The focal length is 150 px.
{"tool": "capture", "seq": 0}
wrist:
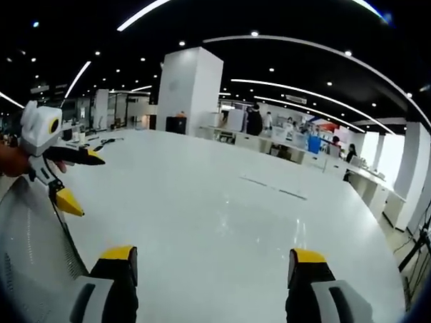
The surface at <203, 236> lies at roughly 0.3 meters from the camera.
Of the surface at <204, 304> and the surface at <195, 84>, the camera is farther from the surface at <195, 84>.
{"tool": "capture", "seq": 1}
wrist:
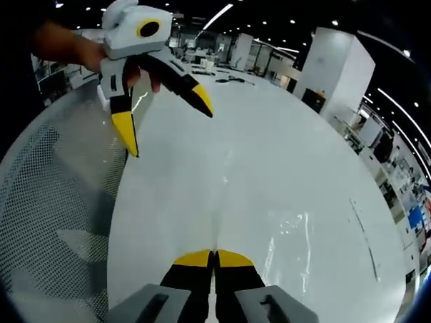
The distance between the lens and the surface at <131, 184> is 0.2 meters.
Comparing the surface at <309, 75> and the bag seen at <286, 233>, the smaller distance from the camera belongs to the bag seen at <286, 233>.
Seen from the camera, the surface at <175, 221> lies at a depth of 0.2 meters.
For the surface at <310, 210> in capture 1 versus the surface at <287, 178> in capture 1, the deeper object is the surface at <287, 178> in capture 1.
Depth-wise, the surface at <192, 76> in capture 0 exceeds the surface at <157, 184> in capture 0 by 2.0 meters.
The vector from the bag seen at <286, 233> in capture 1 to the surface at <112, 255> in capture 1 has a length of 0.3 meters.
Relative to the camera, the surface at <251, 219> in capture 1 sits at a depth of 0.2 meters.
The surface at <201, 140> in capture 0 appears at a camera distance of 1.4 meters.
